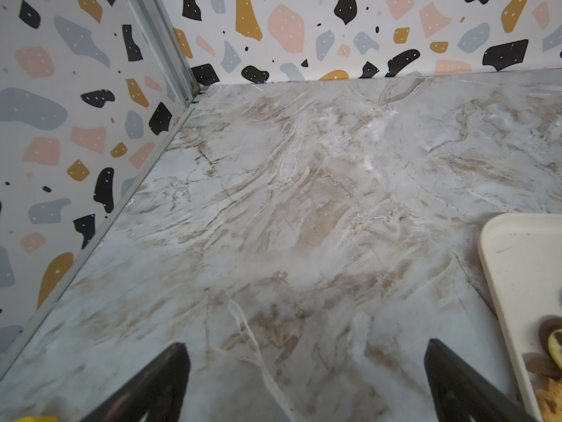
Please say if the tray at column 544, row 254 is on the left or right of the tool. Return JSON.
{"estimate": "right"}
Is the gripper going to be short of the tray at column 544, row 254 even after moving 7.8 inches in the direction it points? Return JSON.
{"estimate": false}
